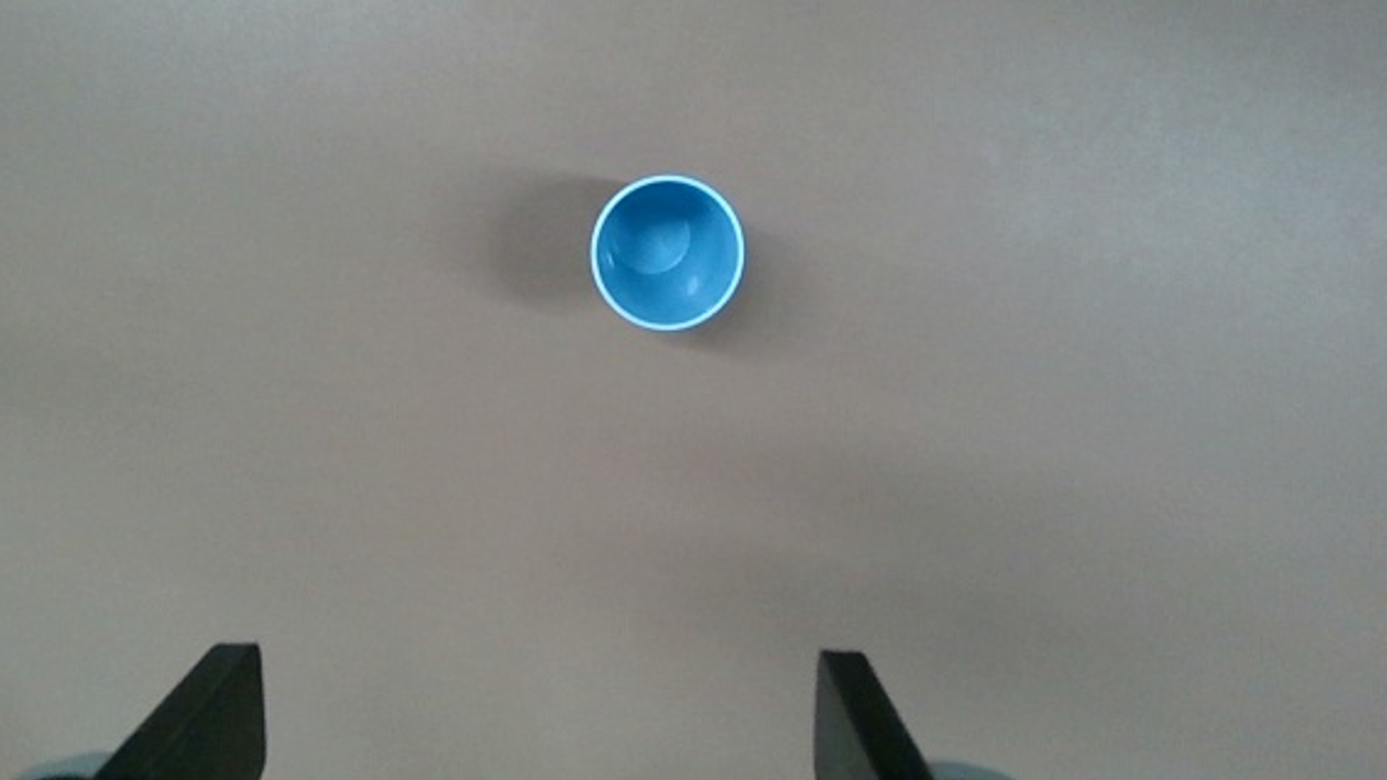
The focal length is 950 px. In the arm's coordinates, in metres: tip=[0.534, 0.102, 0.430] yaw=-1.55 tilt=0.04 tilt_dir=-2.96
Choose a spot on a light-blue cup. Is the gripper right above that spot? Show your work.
Light-blue cup: pixel (666, 235)
Going straight down, the gripper lands at: (581, 314)
Error right in the image ≈ 0.053 m
Error up in the image ≈ 0.049 m
Image right, in the arm's axes = (cos(yaw), sin(yaw)) = (cos(-1.55), sin(-1.55)) = (0.021, -1.000)
Image up, in the arm's axes = (-sin(yaw), cos(yaw)) = (1.000, 0.021)
Move = error right × image right + error up × image up = 0.053 × (0.021, -1.000) + 0.049 × (1.000, 0.021) = (0.050, -0.052) m
New position = tip + move = (0.534, 0.102) + (0.050, -0.052) = (0.584, 0.050) m
Distance to move = √(0.050² + (-0.052)²) = 0.072 m
Lined up (within 0.02 m)? 0.072 ≥ 0.02, so no
